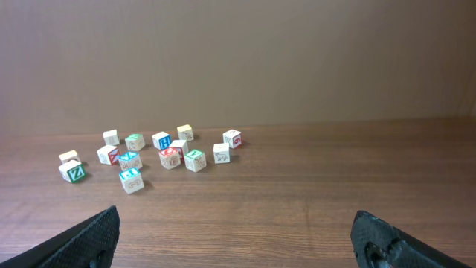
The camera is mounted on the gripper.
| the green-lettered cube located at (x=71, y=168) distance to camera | 45.5 centimetres. |
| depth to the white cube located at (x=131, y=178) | 41.0 centimetres. |
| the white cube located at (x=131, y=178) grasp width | 3.2 centimetres. |
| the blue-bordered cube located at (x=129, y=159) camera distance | 46.4 centimetres. |
